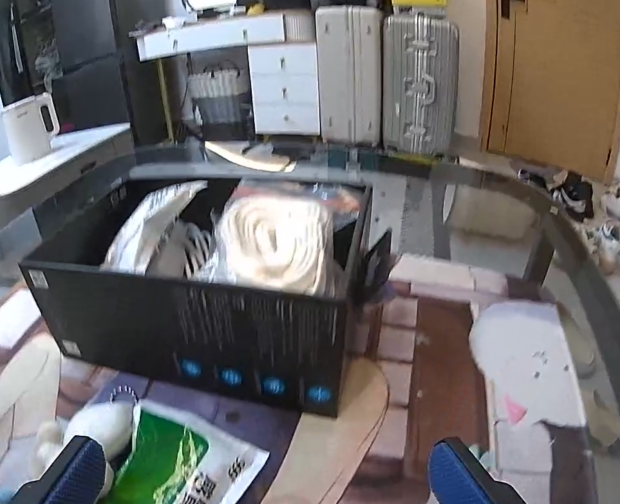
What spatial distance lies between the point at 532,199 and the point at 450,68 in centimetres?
139.9

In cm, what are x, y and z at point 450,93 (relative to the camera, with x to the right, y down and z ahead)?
(64.4, -74.6, 163.6)

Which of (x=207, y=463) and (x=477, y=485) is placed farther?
(x=207, y=463)

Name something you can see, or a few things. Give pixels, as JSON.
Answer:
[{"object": "rope coil", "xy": [281, 240]}]

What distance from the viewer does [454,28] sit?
1.48 metres

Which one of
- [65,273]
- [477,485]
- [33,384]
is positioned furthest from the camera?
[33,384]

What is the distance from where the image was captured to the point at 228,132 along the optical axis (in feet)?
6.89

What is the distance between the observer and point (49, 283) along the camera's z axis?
17.4 centimetres

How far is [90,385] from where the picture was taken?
192 mm

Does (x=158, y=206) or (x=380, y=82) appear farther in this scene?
(x=380, y=82)

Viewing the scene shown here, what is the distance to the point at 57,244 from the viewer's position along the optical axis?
20.1cm

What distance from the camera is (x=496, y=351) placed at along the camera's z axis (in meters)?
0.22

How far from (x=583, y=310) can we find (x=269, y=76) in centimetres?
187.6

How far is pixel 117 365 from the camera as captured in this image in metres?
0.20

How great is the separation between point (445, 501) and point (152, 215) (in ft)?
0.65

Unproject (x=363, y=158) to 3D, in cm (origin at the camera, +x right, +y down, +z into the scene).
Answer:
(7.7, -13.6, 55.3)

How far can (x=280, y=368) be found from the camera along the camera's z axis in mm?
168

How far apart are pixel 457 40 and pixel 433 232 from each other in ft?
5.20
